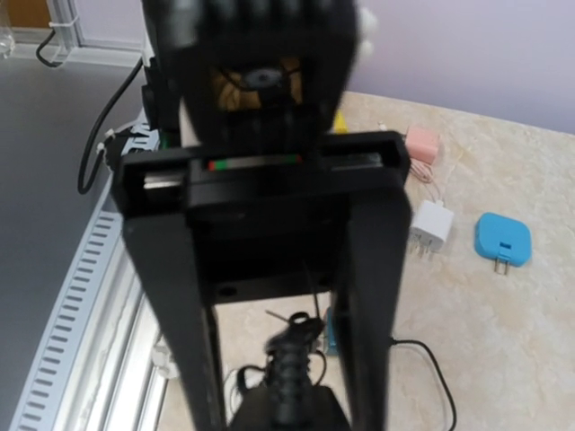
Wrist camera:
Camera distance of the spot at (74, 359)? A rough figure will do.
391 millimeters
Depth-wise, which is further back, the spot at (352, 243) or the spot at (531, 164)?
The spot at (531, 164)
the depth at the spot at (128, 100)? A rough figure will do.
602 millimeters
distance from camera to the spot at (317, 223)? A rough figure will do.
147 millimeters
distance camera the spot at (440, 198)
A rough figure will do.
539 millimeters
Depth reading at the spot at (214, 412)? A rough figure will do.
120 millimeters
Measure the straight-line distance from the spot at (214, 412) to the spot at (128, 100). A rough figure will do.
562 millimeters
How far off is the spot at (440, 198) from the spot at (317, 223)? A rough figure will do.
432 millimeters
